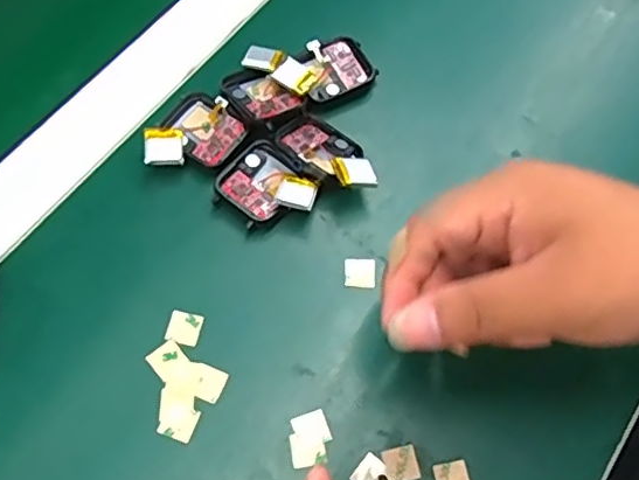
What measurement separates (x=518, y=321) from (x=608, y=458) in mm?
117

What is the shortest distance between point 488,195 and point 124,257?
7.30 inches

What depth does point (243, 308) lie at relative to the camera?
324 mm

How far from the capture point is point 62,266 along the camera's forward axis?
33.0 centimetres

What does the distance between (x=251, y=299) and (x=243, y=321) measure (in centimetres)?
1.2

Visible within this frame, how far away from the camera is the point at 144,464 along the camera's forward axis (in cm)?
29.4

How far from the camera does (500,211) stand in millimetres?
249

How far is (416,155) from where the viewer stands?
1.190 ft

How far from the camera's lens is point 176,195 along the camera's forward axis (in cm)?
34.7

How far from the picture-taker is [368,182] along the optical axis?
336 millimetres

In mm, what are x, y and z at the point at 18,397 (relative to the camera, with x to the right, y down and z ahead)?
(-139, 73, 304)

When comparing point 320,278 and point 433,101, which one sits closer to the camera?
point 320,278

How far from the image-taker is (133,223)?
34.1 cm

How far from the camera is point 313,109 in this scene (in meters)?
0.368

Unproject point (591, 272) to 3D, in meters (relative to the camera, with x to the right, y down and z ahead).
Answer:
(0.097, 0.012, 0.232)

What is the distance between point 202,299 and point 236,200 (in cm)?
5.4

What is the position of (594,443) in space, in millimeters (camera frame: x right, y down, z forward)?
(131, 97, 306)

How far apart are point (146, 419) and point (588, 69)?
31.6 centimetres

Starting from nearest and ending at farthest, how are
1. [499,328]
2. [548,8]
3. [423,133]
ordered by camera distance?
[499,328] < [423,133] < [548,8]

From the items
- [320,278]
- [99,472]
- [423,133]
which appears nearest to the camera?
[99,472]

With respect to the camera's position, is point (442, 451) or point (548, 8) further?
point (548, 8)

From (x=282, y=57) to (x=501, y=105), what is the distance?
0.130 metres
